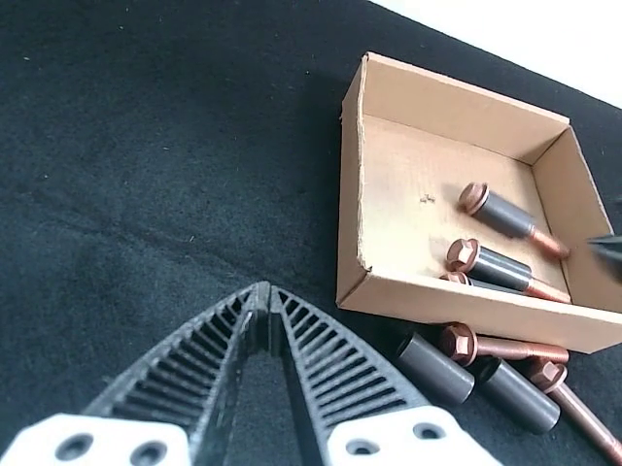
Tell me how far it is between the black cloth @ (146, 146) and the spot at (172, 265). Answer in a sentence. The distance separating the black cloth @ (146, 146) and the spot at (172, 265) is roughly 3.9 inches.
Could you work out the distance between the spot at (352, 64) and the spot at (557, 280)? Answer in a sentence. As the crow flies, the spot at (352, 64) to the spot at (557, 280) is 11.3 inches.
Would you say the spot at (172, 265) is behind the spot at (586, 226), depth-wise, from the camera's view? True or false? false
